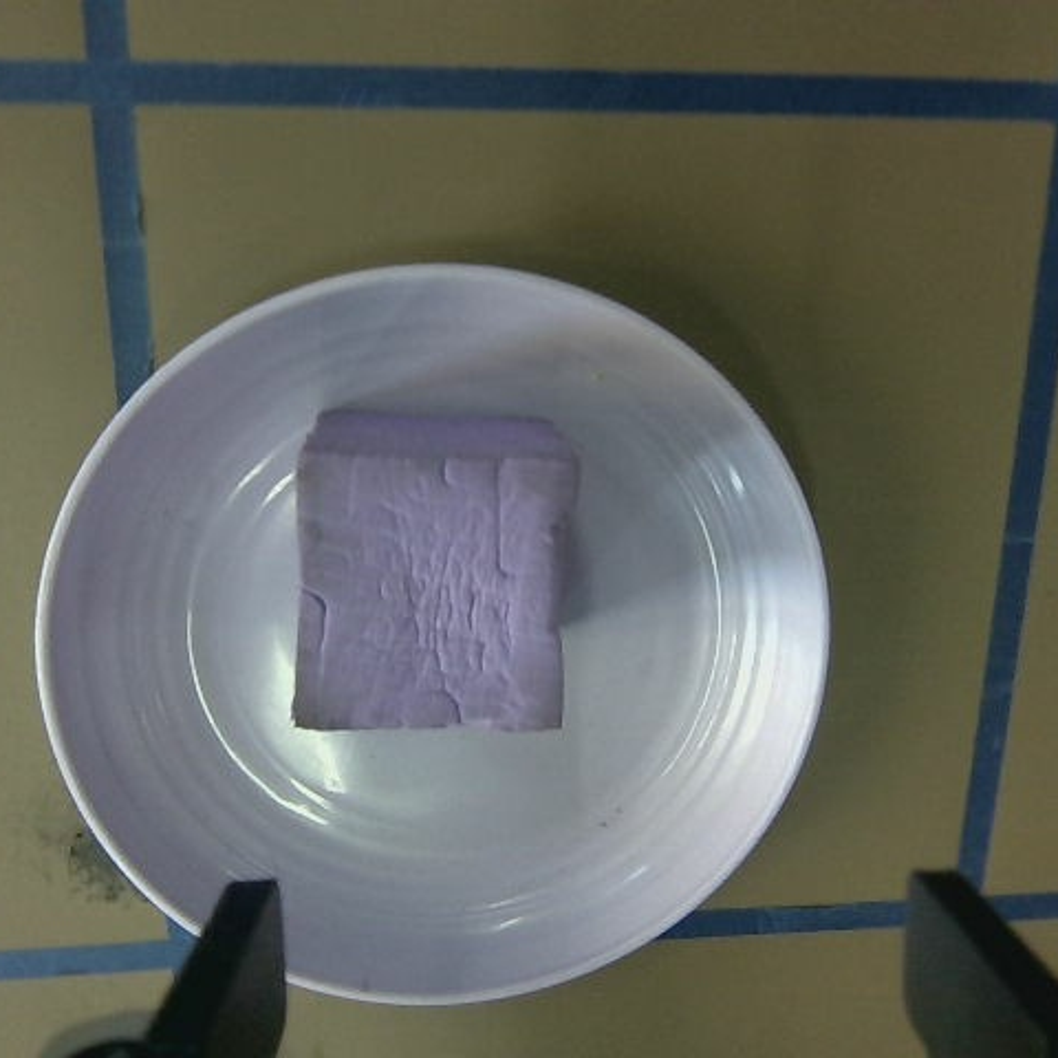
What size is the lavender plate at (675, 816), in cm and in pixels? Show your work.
Physical span: about 19.9 cm
Edge pixels: (38, 634), (827, 634)
Apparent span = 827 - 38 = 789 px
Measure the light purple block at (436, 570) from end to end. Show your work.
Physical span: about 7.6 cm
Edge pixels: (434, 729), (438, 418)
Apparent span = sqrt((438 - 434)^2 + (729 - 418)^2) = 311 px
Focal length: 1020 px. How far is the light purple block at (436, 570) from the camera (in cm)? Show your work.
Distance from the camera = focal length * physical span / apparent span = 1020 * 7.6 / 311 = 24.9 cm
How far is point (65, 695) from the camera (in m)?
0.25
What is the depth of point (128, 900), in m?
0.29
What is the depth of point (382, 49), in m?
0.24
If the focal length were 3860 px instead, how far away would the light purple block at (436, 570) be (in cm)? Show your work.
Distance from the camera = focal length * physical span / apparent span = 3860 * 7.6 / 311 = 94.3 cm
